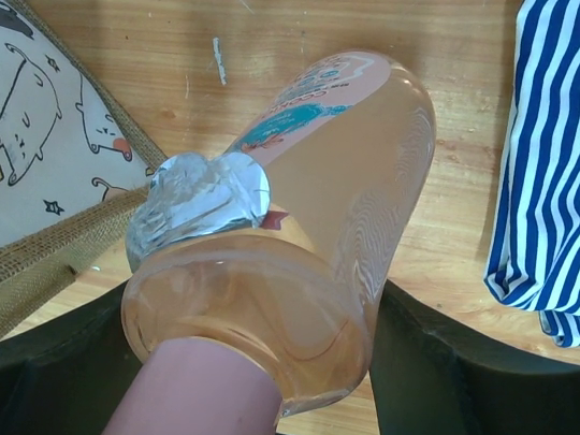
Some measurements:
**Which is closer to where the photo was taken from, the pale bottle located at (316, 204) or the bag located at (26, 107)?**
pale bottle

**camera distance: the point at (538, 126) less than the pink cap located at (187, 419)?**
no

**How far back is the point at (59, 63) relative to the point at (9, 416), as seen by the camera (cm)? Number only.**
16.3

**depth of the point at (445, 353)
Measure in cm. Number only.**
7.5

